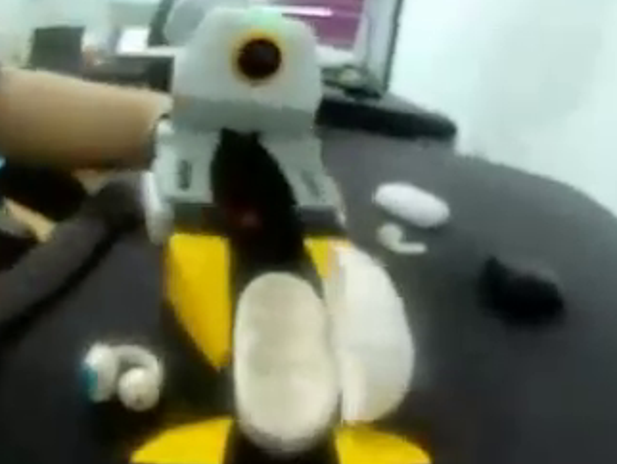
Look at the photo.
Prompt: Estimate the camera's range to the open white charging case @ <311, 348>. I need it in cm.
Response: 11.5

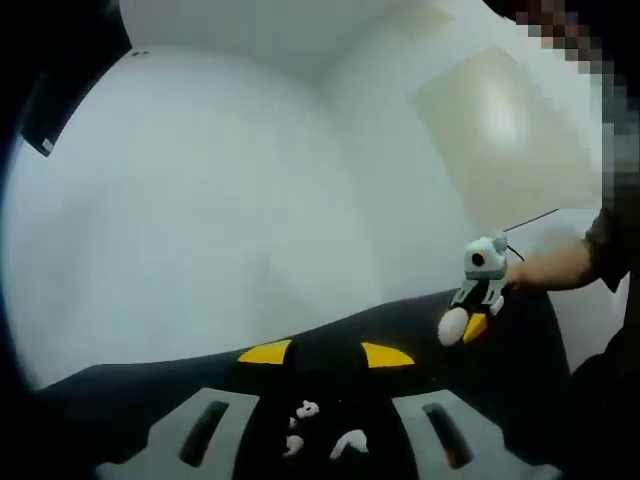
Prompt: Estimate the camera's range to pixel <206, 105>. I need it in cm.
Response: 68.5

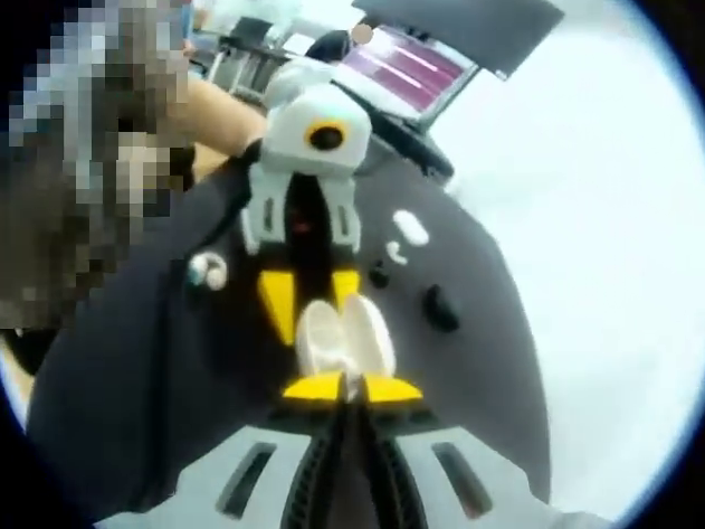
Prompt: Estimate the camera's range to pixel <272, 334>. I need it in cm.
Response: 15.1

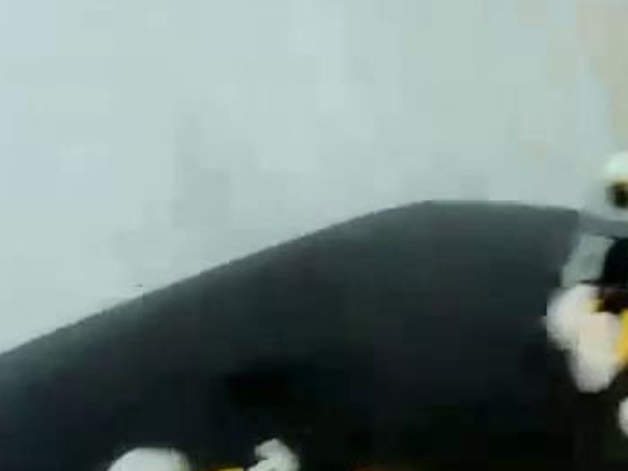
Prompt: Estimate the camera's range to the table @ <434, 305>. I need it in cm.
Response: 33.5

